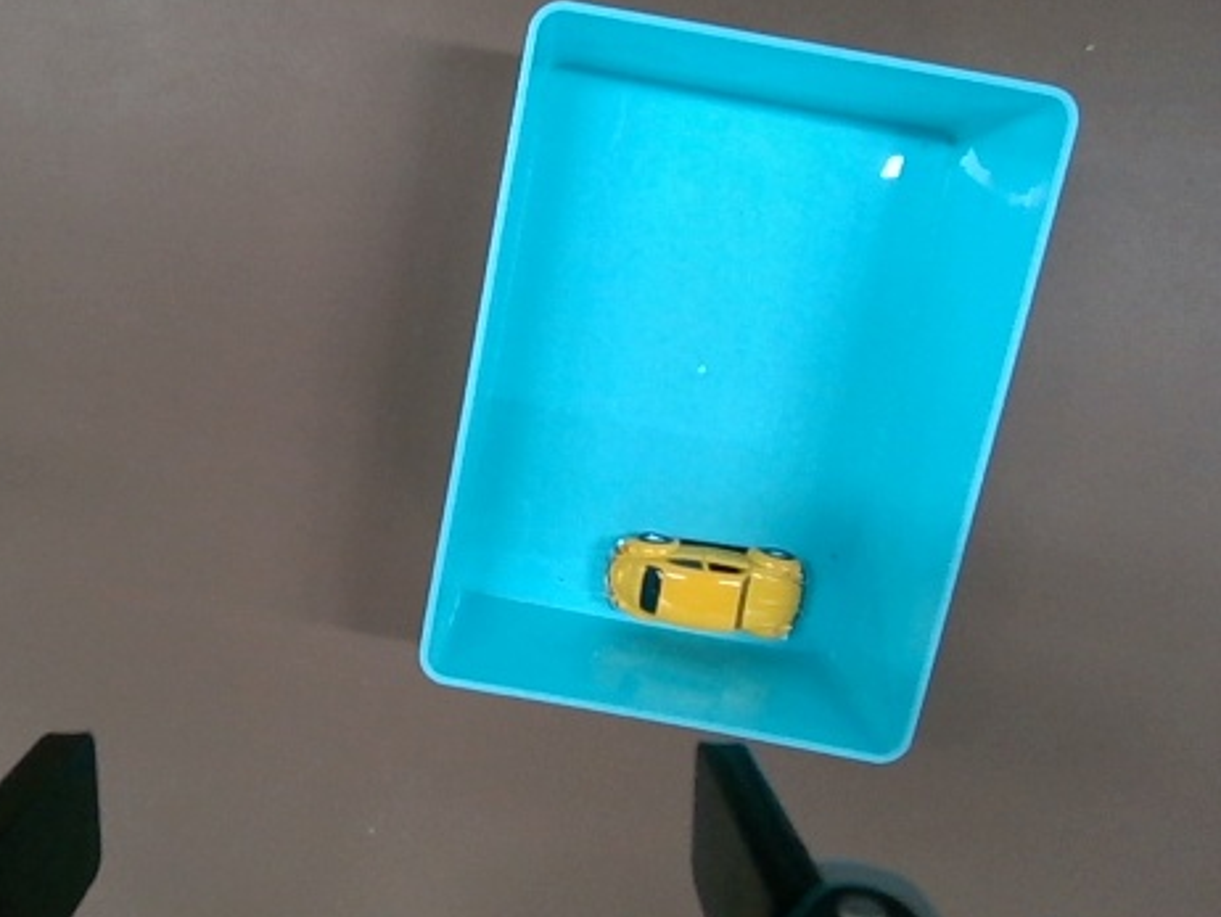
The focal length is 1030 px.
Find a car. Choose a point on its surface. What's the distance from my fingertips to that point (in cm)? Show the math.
Where the fingertips would meet: pixel (404, 765), depth ≈ 16.4 cm
Car: pixel (709, 587), depth ≈ 54.0 cm
Ahead = object depth − fingertip depth = 54.0 − 16.4 = 37.6 cm
Right of the fingertips ≈ 13.7 cm
Down from the fingertips ≈ 4.3 cm
Straight-line distance = √(ahead² + right² + down²) = √(37.6² + 13.7² + 4.3²) = 40.2 cm
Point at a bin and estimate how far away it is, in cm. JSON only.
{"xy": [477, 389], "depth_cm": 45.5}
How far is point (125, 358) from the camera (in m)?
0.570
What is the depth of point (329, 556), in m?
0.583
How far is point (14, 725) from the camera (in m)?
0.612
